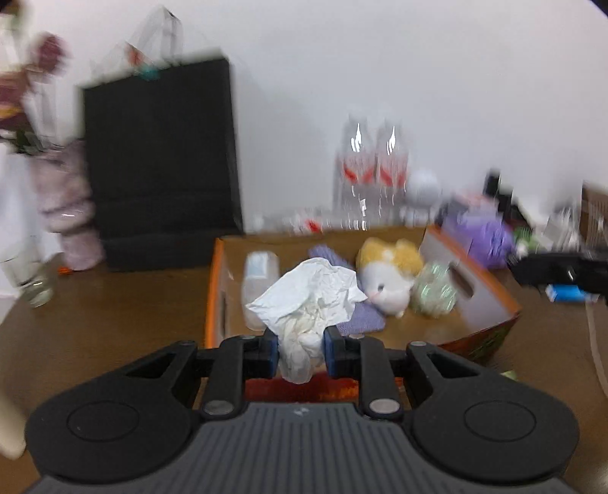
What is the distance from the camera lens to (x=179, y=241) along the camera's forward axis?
0.424m

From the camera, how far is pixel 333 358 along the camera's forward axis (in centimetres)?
9.7

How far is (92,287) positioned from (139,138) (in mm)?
262

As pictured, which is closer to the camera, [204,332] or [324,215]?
[204,332]

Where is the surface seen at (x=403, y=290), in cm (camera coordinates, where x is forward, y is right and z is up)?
(33.4, 12.4, -4.3)

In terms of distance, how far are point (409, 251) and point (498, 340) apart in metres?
0.184

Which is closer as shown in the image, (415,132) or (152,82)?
(152,82)

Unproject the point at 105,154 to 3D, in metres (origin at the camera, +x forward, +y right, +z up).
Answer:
(0.336, -0.302, 0.154)

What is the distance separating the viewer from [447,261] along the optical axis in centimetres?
38.4

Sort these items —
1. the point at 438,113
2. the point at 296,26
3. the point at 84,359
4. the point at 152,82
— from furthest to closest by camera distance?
the point at 438,113
the point at 296,26
the point at 152,82
the point at 84,359

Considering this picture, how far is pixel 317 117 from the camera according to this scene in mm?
464

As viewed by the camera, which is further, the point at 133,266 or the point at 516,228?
the point at 516,228

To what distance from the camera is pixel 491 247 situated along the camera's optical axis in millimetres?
421

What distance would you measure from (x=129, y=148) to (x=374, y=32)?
455mm

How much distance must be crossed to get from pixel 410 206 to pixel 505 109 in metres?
0.361

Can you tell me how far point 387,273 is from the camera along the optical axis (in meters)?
0.353

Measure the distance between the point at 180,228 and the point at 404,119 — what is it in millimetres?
451

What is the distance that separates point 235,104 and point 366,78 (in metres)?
0.239

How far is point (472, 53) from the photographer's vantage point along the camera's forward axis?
40.3 centimetres

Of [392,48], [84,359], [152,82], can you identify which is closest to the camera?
[84,359]

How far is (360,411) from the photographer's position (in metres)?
0.060

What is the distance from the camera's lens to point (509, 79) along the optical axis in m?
0.432

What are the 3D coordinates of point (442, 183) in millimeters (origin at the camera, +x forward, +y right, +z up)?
(562, 308, 158)
